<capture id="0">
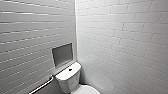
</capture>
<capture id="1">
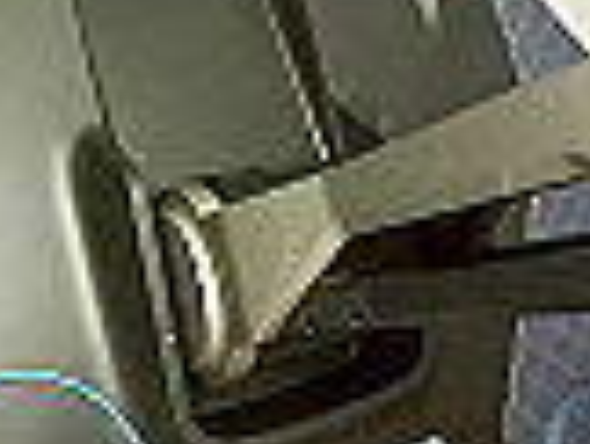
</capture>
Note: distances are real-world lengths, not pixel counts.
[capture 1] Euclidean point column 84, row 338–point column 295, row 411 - 15.3 centimetres
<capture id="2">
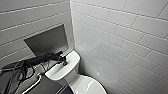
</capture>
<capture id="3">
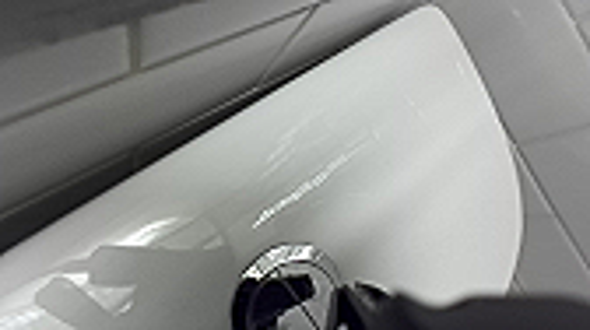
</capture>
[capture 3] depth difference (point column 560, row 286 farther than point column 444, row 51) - 7.4 centimetres
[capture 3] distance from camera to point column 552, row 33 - 24.0 centimetres
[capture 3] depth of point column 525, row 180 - 30.4 centimetres
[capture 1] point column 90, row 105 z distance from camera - 42.5 centimetres
